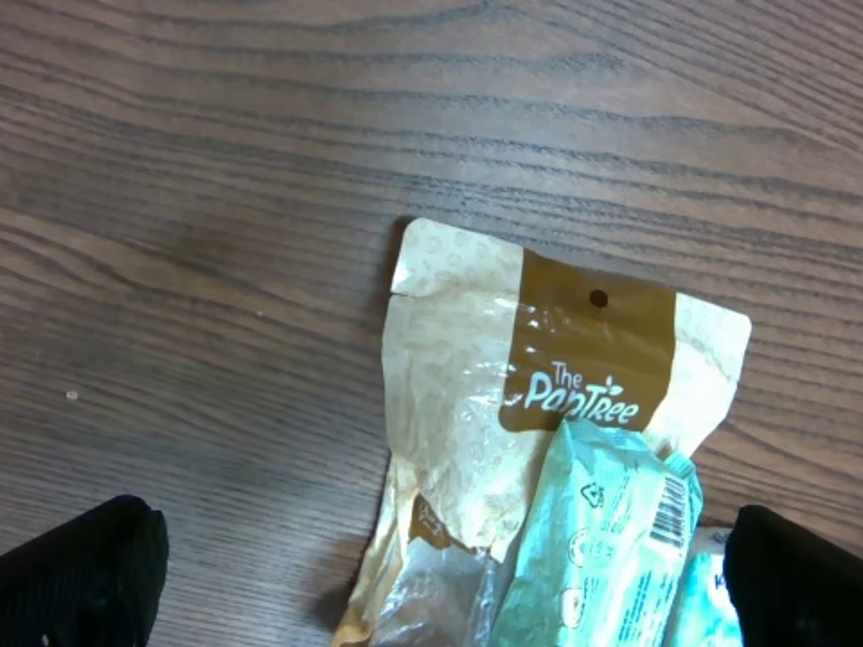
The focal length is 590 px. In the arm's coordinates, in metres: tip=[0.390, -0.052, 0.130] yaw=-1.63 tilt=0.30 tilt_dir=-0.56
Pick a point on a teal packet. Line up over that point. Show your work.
Teal packet: pixel (615, 509)
Where the gripper would land: (392, 365)
Offset right in the picture ~ 0.075 m
Offset up in the picture ~ -0.049 m
Picture right, in the arm's axes = (cos(yaw), sin(yaw)) = (cos(-1.63), sin(-1.63)) = (-0.059, -0.998)
Picture up, in the arm's axes = (-sin(yaw), cos(yaw)) = (0.998, -0.059)
Move = offset right * picture right + offset up * picture up = 0.075 * (-0.059, -0.998) + (-0.049) * (0.998, -0.059) = (-0.053, -0.072) m
New position = tip + move = (0.390, -0.052) + (-0.053, -0.072) = (0.337, -0.124) m
Distance to move = sqrt((-0.053)**2 + (-0.072)**2) = 0.089 m
Lined up before the move (within 0.02 m)? 0.089 >= 0.02, so no
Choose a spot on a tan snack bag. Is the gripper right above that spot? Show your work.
Tan snack bag: pixel (533, 342)
Where the gripper would land: (392, 365)
Offset right in the picture ~ 0.048 m
Offset up in the picture ~ 0.008 m
Picture right, in the arm's axes = (cos(yaw), sin(yaw)) = (cos(-1.63), sin(-1.63)) = (-0.059, -0.998)
Picture up, in the arm's axes = (-sin(yaw), cos(yaw)) = (0.998, -0.059)
Move = offset right * picture right + offset up * picture up = 0.048 * (-0.059, -0.998) + 0.008 * (0.998, -0.059) = (0.005, -0.048) m
New position = tip + move = (0.390, -0.052) + (0.005, -0.048) = (0.395, -0.100) m
Distance to move = sqrt(0.005**2 + (-0.048)**2) = 0.048 m
Lined up (within 0.02 m)? 0.048 >= 0.02, so no
